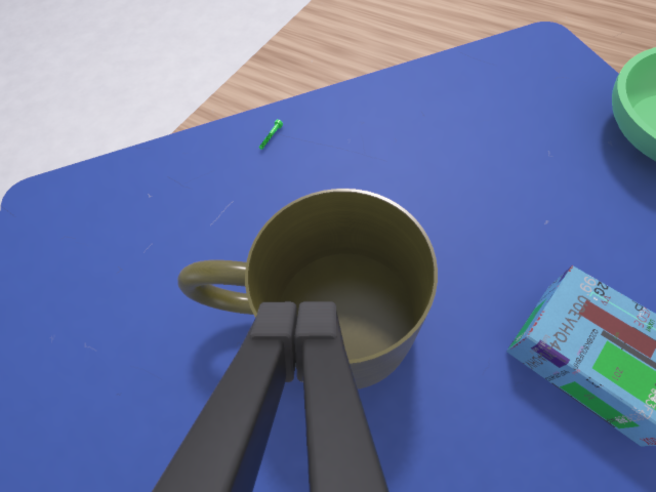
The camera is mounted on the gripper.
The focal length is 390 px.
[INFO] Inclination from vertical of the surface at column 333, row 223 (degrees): 0°
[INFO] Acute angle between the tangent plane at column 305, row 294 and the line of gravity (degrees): 90°
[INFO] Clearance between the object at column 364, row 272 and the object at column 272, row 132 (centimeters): 9.2 cm
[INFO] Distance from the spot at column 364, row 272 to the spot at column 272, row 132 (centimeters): 12.0 cm
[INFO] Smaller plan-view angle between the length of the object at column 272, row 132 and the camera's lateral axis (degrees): 63°
